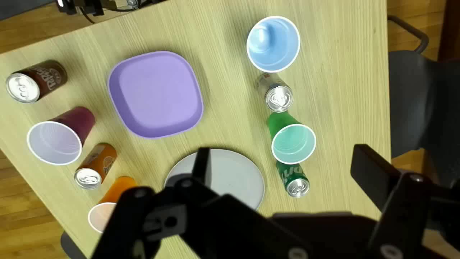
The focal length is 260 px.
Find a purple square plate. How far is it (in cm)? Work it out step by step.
Pixel: (156, 93)
Endpoints: (114, 107), (197, 82)
Size in the image = sqrt((197 - 114)^2 + (107 - 82)^2) = 87 px
Physical size: about 18.5 cm
Distance from the camera = focal length * physical size / size in the image = 260 * 18.5 / 87 = 55.3 cm
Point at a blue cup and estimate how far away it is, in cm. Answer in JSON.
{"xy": [272, 43], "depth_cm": 55.7}
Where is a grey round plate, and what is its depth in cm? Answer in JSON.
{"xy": [233, 176], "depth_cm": 69.0}
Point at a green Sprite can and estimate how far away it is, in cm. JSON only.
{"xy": [294, 180], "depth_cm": 58.5}
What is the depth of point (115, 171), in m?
0.655
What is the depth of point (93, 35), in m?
0.522
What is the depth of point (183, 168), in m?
0.662
